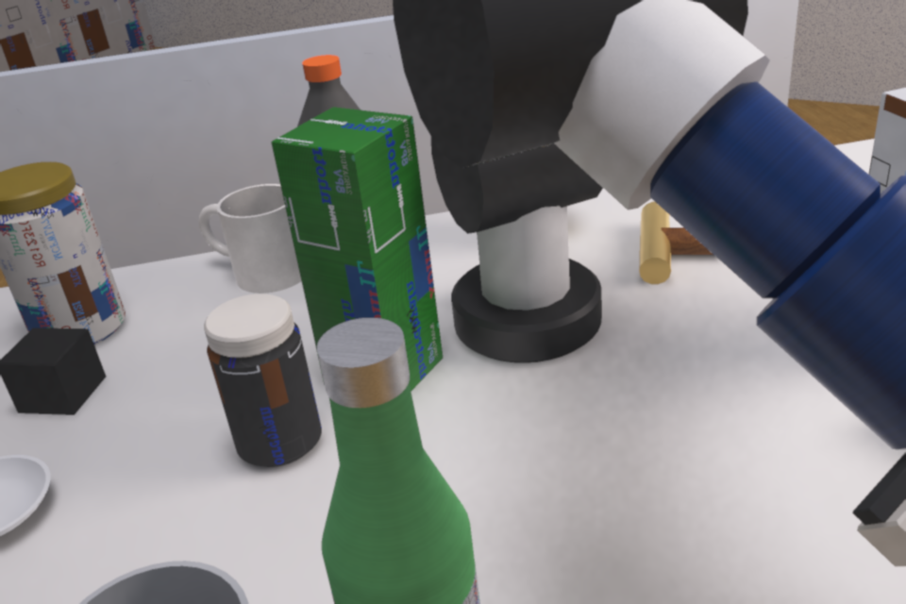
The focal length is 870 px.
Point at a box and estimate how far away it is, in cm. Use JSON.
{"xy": [361, 226], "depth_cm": 56.2}
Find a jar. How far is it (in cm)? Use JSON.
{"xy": [262, 379], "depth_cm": 55.1}
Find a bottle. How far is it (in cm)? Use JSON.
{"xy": [387, 482], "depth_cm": 31.1}
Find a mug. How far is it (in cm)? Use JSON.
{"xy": [255, 238], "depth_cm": 77.3}
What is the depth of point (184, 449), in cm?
62.1
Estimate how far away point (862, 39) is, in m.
2.59
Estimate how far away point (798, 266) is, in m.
0.28
